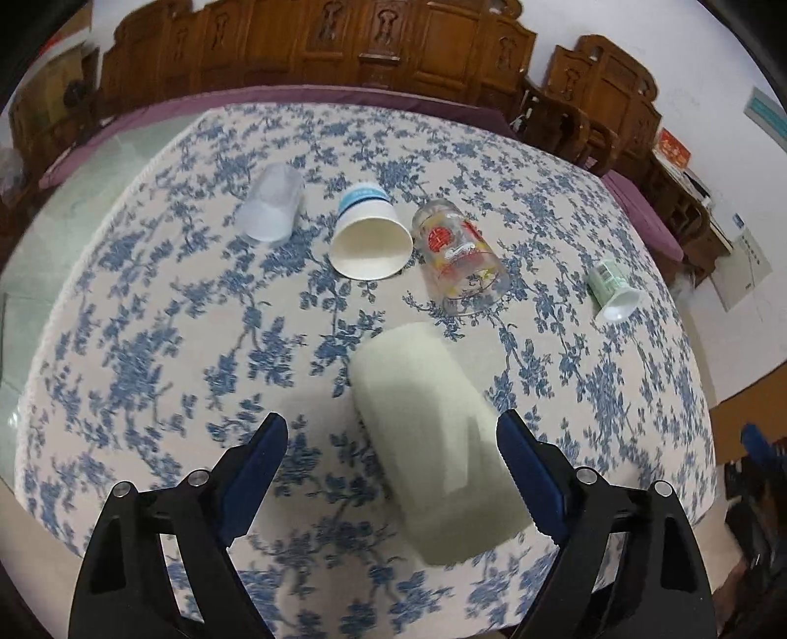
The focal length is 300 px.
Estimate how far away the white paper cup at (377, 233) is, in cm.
25.4
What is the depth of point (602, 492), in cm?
6.2
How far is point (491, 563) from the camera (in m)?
0.174
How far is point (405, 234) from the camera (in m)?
0.243
